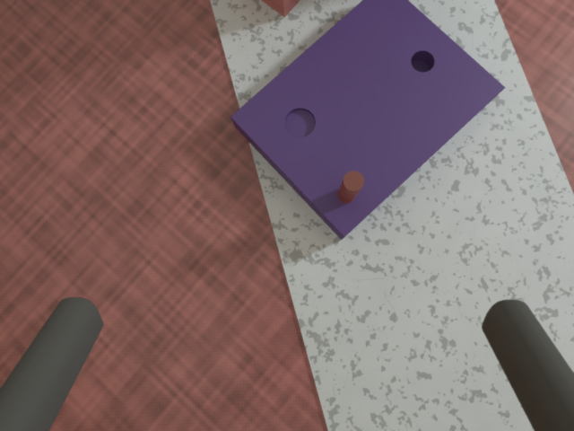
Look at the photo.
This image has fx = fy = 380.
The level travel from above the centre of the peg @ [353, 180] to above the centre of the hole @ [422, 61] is 11.1 cm.
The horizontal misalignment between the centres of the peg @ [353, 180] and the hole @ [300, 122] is 6.0 cm.
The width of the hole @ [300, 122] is 2.2 cm.
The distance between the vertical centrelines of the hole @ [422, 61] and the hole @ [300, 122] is 9.7 cm.
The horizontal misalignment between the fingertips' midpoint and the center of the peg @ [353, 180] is 6.8 cm.
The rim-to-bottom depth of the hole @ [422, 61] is 1.2 cm.
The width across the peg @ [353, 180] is 1.2 cm.
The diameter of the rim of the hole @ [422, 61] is 1.6 cm.
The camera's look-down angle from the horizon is 81 deg.
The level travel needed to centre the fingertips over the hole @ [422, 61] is 17.9 cm.
